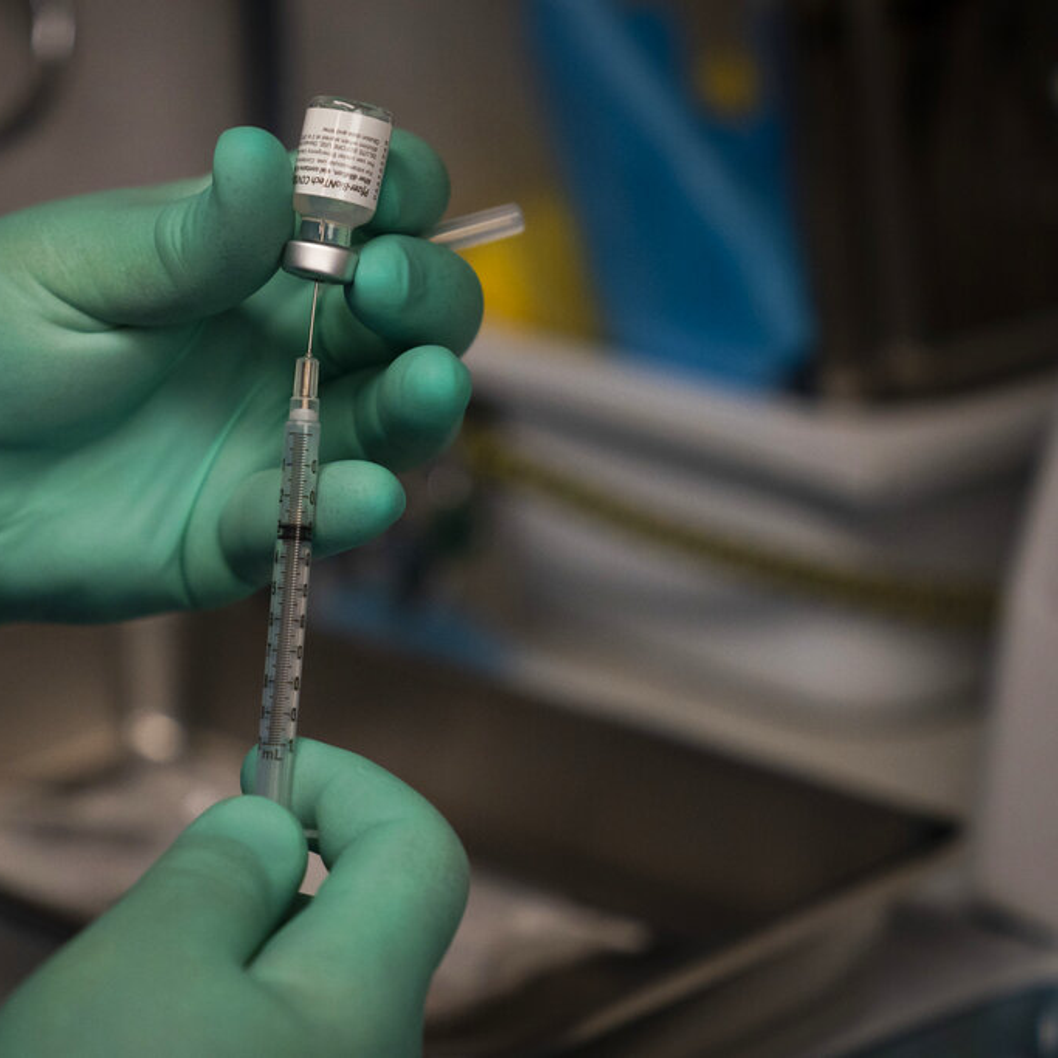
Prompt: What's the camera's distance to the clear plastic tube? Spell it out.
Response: Four hundred thirty-five millimetres

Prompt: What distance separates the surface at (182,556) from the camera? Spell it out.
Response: Four hundred sixty-five millimetres

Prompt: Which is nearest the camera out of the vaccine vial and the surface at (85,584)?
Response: The vaccine vial

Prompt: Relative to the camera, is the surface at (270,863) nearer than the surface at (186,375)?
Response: Yes

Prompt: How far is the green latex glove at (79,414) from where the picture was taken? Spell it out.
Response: Four hundred fifty-two millimetres

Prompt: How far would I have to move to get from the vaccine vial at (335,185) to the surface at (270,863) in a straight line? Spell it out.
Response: One hundred fourteen millimetres

